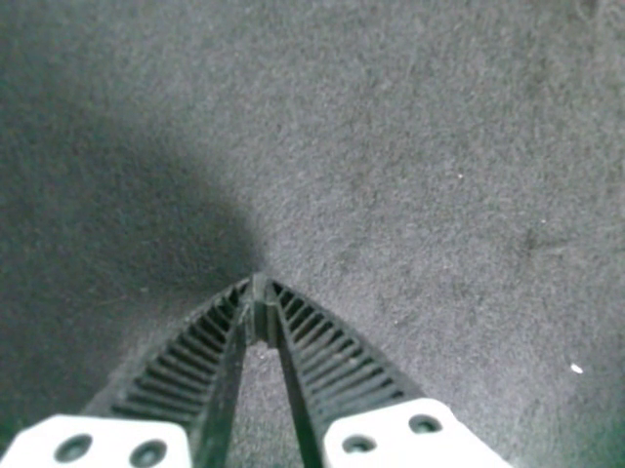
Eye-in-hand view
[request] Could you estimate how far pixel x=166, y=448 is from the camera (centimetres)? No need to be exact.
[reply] 7 cm
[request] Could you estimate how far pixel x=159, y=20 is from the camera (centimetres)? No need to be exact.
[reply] 14 cm
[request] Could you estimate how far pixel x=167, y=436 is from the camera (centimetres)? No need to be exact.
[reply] 7 cm
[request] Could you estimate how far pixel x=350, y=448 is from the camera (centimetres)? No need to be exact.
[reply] 8 cm
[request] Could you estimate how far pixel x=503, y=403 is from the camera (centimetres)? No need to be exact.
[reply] 17 cm
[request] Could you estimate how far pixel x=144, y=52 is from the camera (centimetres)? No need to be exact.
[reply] 14 cm
